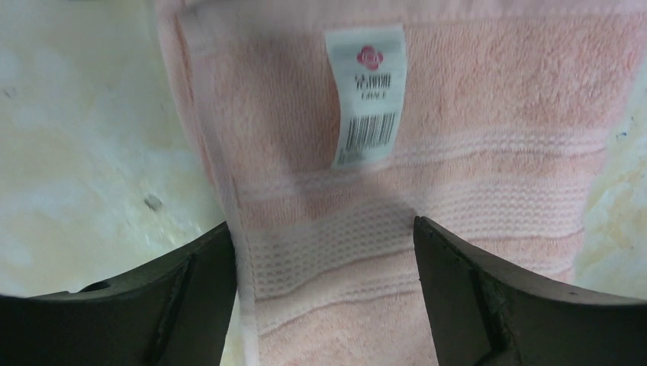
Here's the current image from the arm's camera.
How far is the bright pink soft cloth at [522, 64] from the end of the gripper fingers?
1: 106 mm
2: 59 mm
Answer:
1
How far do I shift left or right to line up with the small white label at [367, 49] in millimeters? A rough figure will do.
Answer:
right by 14 mm
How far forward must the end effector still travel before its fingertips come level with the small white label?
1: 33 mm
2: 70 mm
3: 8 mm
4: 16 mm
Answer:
1
